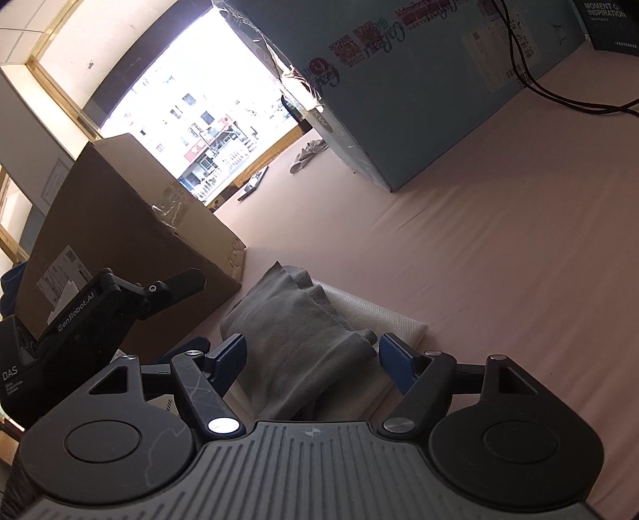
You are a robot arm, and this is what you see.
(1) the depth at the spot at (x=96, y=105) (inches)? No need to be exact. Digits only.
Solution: 99
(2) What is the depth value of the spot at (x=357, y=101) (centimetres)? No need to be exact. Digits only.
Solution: 25
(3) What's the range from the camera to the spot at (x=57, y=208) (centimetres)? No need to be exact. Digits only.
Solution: 29
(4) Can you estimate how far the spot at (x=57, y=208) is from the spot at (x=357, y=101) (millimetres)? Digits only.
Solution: 397
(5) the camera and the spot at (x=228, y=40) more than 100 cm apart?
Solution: Yes
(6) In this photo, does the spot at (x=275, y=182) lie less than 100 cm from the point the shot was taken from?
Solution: Yes
